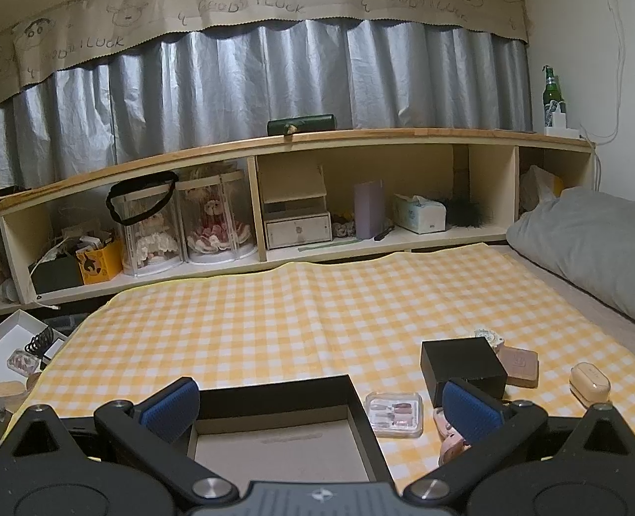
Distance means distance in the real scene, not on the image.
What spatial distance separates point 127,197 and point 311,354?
599 millimetres

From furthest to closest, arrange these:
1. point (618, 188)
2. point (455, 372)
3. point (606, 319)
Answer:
point (618, 188) > point (606, 319) > point (455, 372)

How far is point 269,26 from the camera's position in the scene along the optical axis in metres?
0.959

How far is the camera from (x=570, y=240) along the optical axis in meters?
0.704

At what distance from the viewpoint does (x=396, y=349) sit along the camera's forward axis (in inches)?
21.75

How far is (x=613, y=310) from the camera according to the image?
0.571 meters

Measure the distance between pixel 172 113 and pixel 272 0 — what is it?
0.456 meters

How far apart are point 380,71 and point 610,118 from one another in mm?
741

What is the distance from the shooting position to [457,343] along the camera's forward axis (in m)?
0.486

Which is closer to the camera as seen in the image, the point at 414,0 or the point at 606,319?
the point at 606,319

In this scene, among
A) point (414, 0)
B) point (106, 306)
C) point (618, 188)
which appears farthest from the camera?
point (414, 0)

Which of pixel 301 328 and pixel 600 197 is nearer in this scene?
pixel 301 328

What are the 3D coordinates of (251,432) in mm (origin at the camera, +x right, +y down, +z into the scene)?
(-80, 206, 401)

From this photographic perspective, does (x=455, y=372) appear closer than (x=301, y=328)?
Yes

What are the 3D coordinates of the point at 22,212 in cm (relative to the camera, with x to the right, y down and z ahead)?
(-81.8, -15.2, 78.0)

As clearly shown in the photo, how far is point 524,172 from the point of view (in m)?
1.097

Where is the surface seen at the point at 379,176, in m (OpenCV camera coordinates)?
(0.185, -0.247, 1.086)

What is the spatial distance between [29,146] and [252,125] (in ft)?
2.544

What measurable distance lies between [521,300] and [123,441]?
2.377 ft

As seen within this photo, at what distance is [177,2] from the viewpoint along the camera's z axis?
85.9 centimetres

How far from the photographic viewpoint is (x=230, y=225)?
875mm

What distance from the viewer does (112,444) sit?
7.6 centimetres

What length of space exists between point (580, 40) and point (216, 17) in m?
1.135
